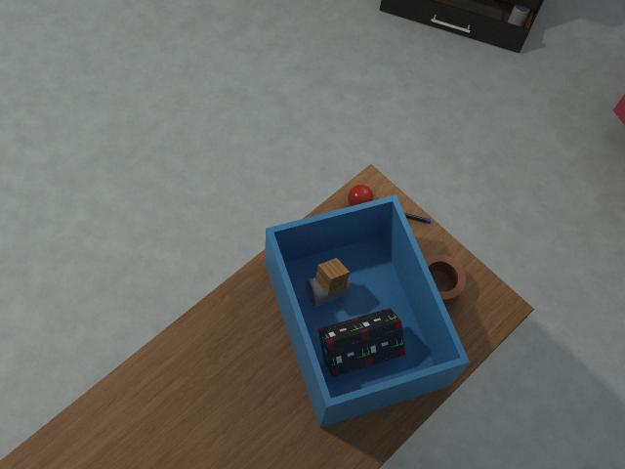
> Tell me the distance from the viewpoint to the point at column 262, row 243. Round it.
2.5 meters.
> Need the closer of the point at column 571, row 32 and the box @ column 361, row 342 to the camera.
The box @ column 361, row 342.
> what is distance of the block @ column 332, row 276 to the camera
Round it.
1.6 meters.
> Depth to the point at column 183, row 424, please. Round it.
1.5 meters.
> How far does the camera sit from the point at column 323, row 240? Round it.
1.7 meters.
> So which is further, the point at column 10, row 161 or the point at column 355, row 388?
The point at column 10, row 161.
